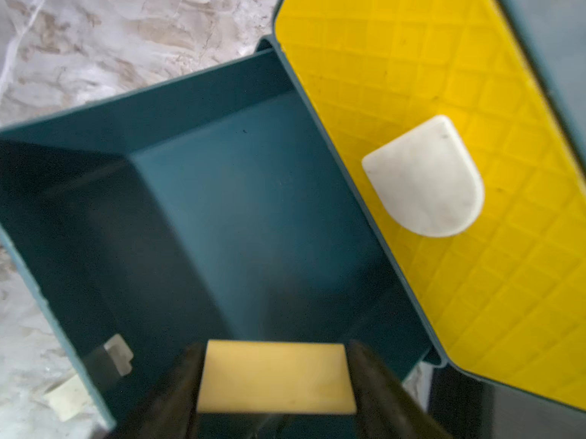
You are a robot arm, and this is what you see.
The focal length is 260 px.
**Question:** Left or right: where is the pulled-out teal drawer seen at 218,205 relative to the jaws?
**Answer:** left

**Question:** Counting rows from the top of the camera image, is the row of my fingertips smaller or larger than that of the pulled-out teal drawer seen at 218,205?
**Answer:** larger

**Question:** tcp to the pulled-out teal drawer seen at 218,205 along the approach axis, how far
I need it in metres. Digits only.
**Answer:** 0.092

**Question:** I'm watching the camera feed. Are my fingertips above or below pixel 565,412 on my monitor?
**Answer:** above

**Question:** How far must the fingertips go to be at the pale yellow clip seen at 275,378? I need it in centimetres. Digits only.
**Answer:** 1.8

